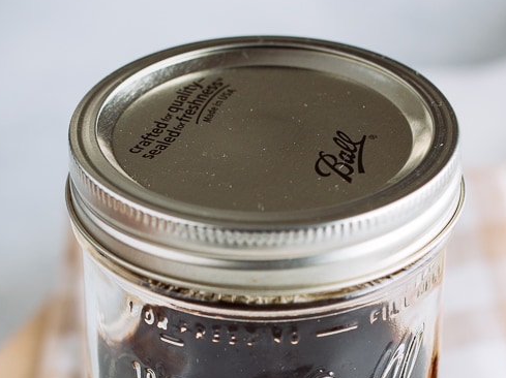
Please compute the straight-line distance between the silver metal lid at x=266, y=164 and the ball mason jar at x=266, y=331. [centimetres] Leave out the unit.
Answer: 3.7
What's the overall length of the silver metal lid? [centimetres] Leave out the unit.
Answer: 8.2
